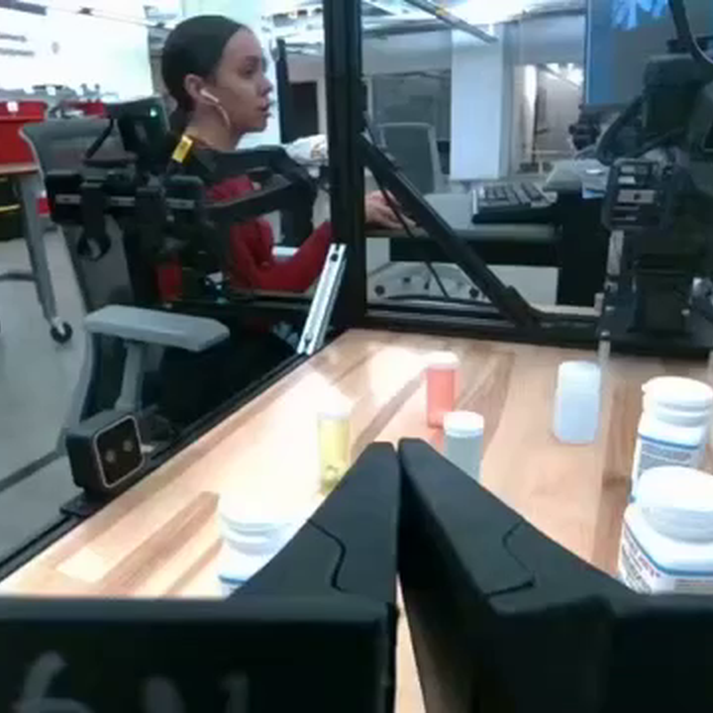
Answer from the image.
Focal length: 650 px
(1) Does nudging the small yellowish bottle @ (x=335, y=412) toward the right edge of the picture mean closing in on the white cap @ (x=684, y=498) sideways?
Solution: yes
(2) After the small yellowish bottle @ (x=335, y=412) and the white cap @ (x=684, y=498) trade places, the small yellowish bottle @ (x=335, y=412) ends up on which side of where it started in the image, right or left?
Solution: right
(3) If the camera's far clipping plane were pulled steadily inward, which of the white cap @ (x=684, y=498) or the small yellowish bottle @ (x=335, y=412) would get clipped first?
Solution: the small yellowish bottle
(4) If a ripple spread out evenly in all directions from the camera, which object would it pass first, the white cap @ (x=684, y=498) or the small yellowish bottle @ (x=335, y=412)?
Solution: the white cap
